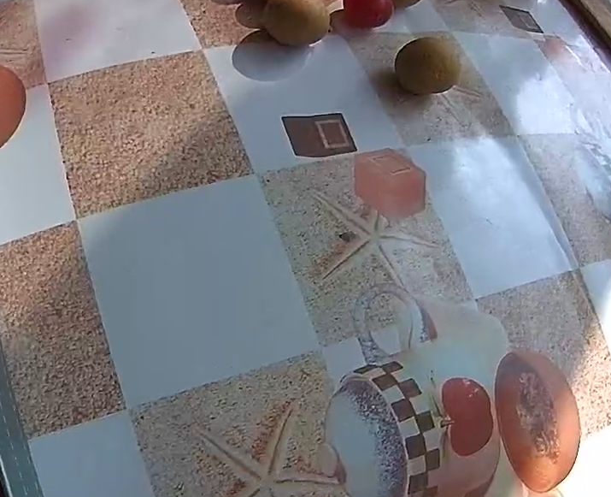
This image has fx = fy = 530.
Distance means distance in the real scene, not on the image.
Question: What is the Euclidean distance between the point at [316, 381] and the point at [367, 264]? Tell me briefly.
Answer: About 4.6 centimetres apart.

Question: What distance separates the point at [367, 264] from the camera? Tell me briefly.
Answer: The camera is 18.4 centimetres from the point at [367, 264].

Question: Which one is closer to the lens, the point at [490, 243] or the point at [370, 389], in this image? Tell me briefly.
Answer: The point at [370, 389] is in front.

